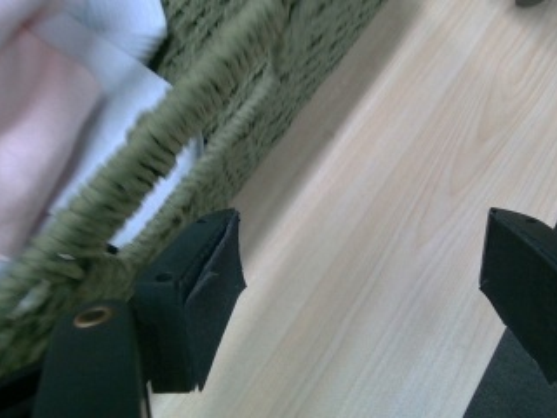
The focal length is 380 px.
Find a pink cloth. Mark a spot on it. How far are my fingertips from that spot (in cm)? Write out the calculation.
Where the fingertips would meet: pixel (357, 234), depth ≈ 11.4 cm
Pink cloth: pixel (26, 91), depth ≈ 14.9 cm
Ahead = object depth − fingertip depth = 14.9 − 11.4 = 3.5 cm
Right of the fingertips ≈ -12.8 cm
Down from the fingertips ≈ -5.4 cm
Distance = √(ahead² + right² + down²) = √(3.5² + (-12.8)² + (-5.4)²) = 14.3 cm
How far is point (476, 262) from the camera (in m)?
0.225
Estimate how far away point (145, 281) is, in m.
0.066
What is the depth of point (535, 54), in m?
0.264
